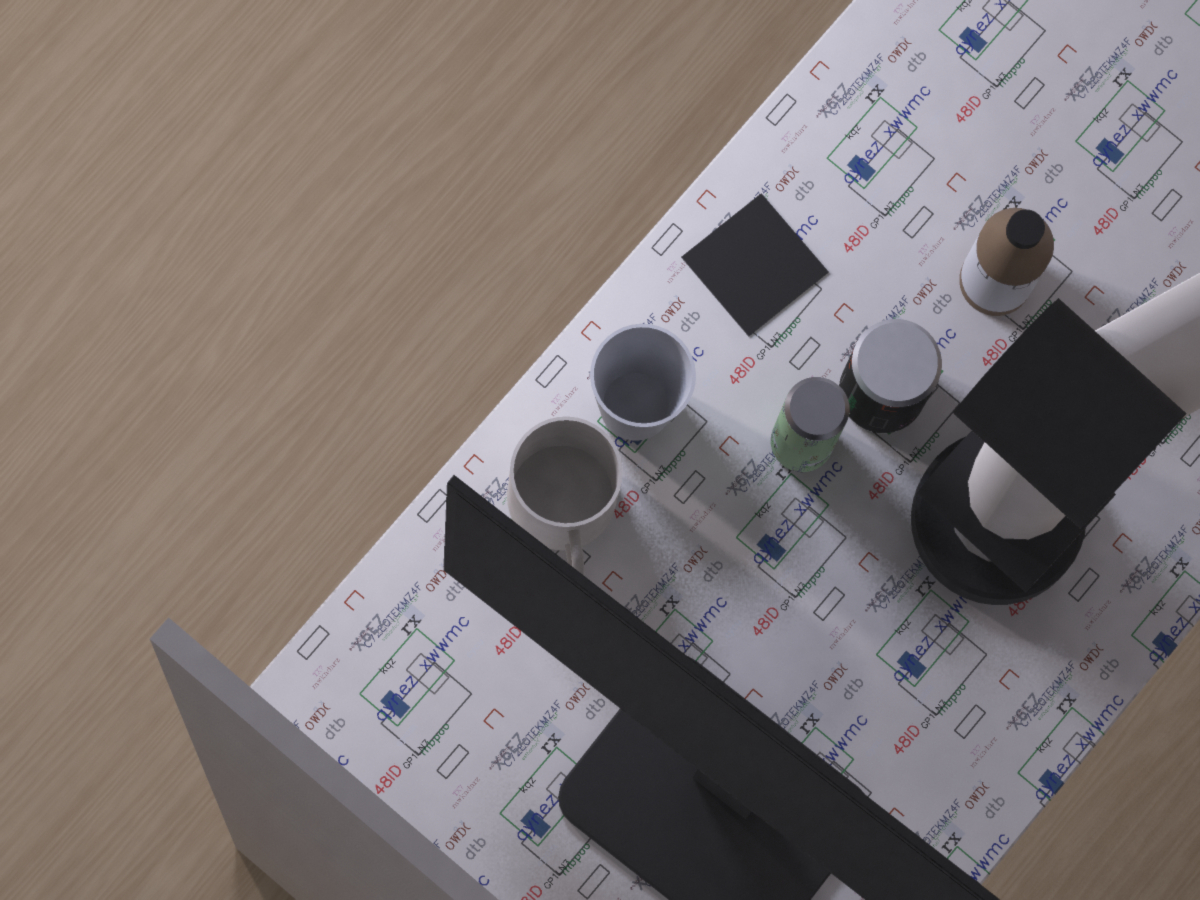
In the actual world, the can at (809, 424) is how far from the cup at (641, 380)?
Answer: 0.19 m
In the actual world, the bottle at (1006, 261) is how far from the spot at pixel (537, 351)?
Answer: 1.06 m
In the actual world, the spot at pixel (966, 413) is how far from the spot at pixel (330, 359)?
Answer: 1.56 m
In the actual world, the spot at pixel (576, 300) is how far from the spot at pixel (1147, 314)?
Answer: 1.50 m
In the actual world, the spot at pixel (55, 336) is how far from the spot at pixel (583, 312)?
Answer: 1.01 m
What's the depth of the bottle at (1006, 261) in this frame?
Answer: 3.18 m
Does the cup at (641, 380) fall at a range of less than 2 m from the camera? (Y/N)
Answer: N
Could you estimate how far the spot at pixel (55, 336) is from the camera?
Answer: 4.13 m
